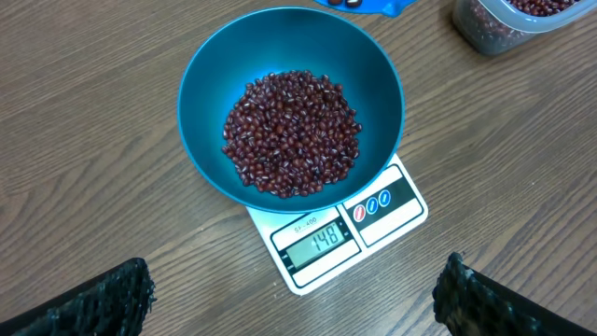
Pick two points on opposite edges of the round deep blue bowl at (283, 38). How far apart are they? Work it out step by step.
Actual span ≈ 16.6 cm
Opposite edges: (178, 110), (404, 110)
Span in pixels = 404 - 178 = 226 px
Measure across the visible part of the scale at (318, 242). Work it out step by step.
Actual span ≈ 15.1 cm
Opposite edges: (271, 253), (410, 179)
Span in pixels = √((410 - 271)² + (253 - 179)²) = 157 px
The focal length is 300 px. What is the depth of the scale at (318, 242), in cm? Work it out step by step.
Distance = focal length × actual span / span in pixels = 300 × 15.1 / 157 = 28.9 cm
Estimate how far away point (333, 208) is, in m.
0.28
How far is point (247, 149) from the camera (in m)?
0.27
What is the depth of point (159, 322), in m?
0.27
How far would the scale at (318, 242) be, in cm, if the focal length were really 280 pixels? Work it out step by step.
Distance = focal length × actual span / span in pixels = 280 × 15.1 / 157 = 26.9 cm
